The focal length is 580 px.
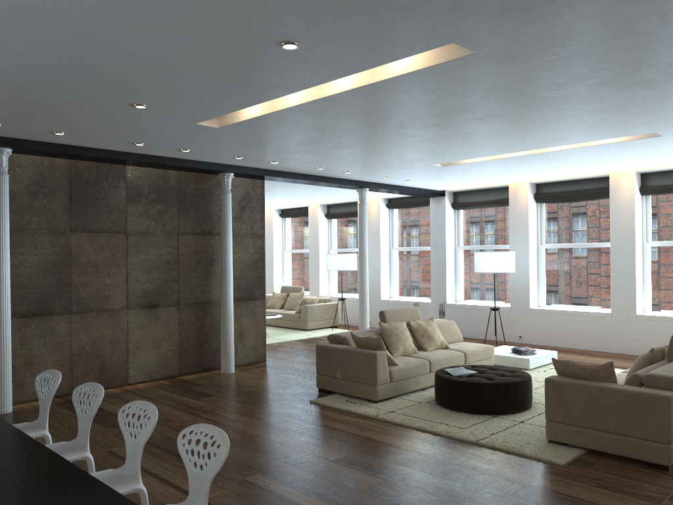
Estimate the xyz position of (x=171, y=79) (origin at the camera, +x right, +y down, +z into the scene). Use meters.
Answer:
(-1.22, -1.28, 4.32)

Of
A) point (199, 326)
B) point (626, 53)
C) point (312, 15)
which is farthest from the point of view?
point (199, 326)

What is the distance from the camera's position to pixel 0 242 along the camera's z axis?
250 inches

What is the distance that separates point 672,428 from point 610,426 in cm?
44

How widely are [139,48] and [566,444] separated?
4.59 metres

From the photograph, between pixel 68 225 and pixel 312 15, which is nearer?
pixel 312 15

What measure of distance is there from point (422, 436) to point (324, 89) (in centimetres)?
323

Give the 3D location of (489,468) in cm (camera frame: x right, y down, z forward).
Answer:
(120, 169, 456)

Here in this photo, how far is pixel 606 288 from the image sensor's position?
10.1m

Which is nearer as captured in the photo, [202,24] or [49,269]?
[202,24]

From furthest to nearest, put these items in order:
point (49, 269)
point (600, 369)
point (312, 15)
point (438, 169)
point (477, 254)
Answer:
point (477, 254)
point (438, 169)
point (49, 269)
point (600, 369)
point (312, 15)

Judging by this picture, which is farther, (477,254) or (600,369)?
(477,254)

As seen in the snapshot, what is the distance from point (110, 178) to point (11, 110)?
7.75ft

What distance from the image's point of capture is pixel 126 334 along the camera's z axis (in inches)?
301

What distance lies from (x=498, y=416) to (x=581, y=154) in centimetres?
384

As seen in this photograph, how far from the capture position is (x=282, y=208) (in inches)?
632

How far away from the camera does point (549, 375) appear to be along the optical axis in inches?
314

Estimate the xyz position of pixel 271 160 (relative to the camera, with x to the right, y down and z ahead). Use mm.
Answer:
(-899, -1261, 8016)

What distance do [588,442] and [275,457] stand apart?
103 inches

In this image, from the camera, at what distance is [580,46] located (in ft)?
12.2

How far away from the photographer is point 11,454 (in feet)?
9.27

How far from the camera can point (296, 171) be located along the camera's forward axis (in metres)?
9.03

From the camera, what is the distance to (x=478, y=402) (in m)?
6.01
